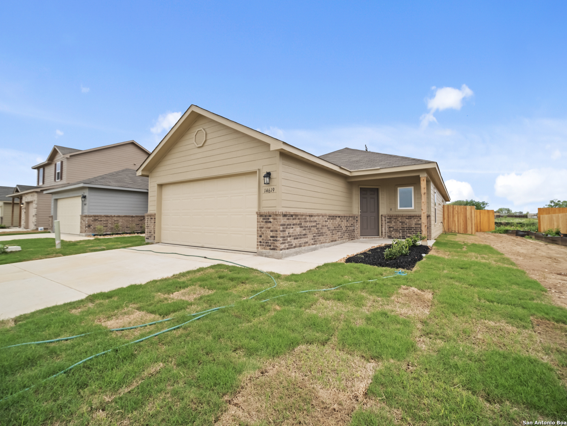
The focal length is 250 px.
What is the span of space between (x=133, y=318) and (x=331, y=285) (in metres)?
2.84

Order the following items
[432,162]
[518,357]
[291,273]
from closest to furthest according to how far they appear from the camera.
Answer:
[518,357]
[291,273]
[432,162]

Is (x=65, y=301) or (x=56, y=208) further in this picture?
(x=56, y=208)

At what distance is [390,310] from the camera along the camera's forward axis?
121 inches

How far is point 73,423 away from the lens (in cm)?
149

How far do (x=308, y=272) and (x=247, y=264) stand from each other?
5.52 ft

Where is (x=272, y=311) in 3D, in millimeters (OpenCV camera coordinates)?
(-128, 1233, 3106)

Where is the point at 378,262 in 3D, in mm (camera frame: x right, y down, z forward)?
(2295, 1179, 5863)

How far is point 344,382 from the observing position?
1.81 meters

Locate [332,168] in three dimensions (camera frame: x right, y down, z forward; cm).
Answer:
(182, -166, 906)

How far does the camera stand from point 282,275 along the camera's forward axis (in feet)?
15.9

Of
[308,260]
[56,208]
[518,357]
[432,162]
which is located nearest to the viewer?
[518,357]

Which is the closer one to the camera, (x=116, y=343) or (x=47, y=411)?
(x=47, y=411)

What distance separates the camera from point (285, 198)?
715 cm

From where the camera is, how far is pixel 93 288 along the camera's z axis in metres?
4.29

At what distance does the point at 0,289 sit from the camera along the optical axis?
427 centimetres

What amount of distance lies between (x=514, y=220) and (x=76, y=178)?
119ft

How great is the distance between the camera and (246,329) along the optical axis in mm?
2619

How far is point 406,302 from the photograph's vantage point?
337 centimetres

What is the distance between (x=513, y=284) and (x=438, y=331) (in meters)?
2.88

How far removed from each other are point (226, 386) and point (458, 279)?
176 inches

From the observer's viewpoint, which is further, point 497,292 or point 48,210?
point 48,210

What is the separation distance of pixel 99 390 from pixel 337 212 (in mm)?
9167
